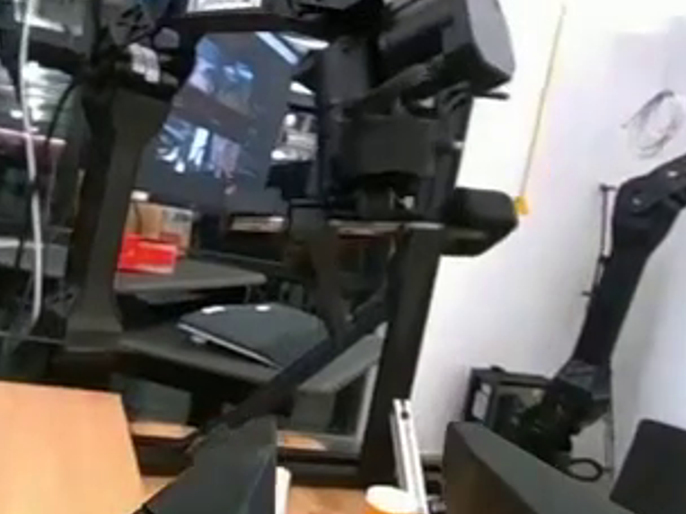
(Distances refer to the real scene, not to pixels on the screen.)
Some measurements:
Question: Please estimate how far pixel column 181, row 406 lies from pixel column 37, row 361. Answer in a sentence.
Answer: distance from pixel column 181, row 406 to pixel column 37, row 361 is roughly 14.7 inches

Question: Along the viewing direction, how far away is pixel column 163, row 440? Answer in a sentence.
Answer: Seen from the camera, pixel column 163, row 440 lies at a depth of 31.8 inches.

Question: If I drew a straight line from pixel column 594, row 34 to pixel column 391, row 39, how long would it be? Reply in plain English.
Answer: Straight-line distance, pixel column 594, row 34 to pixel column 391, row 39: 75.6 inches.

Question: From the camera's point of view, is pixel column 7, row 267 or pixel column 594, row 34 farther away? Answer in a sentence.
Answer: Out of pixel column 594, row 34 and pixel column 7, row 267, the one further from the camera is pixel column 594, row 34.

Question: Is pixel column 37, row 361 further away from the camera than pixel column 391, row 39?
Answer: yes

